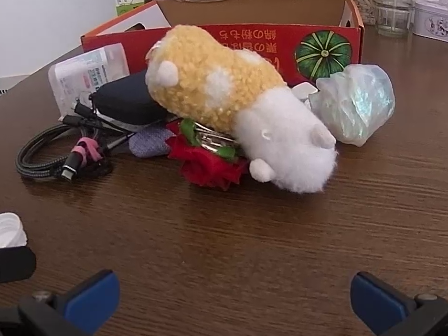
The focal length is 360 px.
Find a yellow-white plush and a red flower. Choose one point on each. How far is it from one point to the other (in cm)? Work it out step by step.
Yellow-white plush: pixel (235, 103), depth: about 21.7 cm
Red flower: pixel (209, 168), depth: about 22.3 cm
Gap in the image plane: about 4.3 cm
Depth gap = 22.3 - 21.7 = 0.6 cm
Total distance = sqrt(gap in the image plane^2 + depth gap^2) = sqrt(4.3^2 + 0.6^2) = 4.3 cm
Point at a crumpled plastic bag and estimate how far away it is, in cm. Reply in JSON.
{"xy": [355, 103], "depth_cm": 24.3}
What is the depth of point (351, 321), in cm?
16.0
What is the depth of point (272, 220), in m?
0.22
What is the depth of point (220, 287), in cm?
18.4
